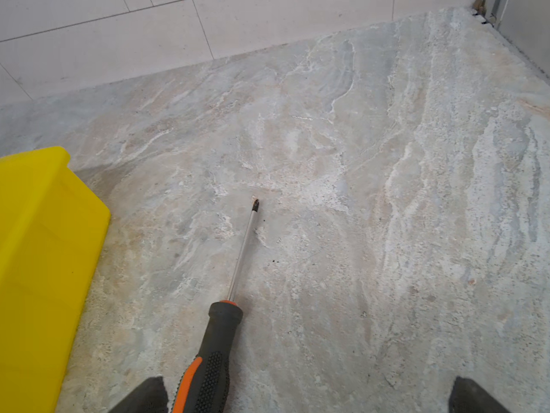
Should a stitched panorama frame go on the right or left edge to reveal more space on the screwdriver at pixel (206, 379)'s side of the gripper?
Left
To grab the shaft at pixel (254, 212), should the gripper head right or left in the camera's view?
Left
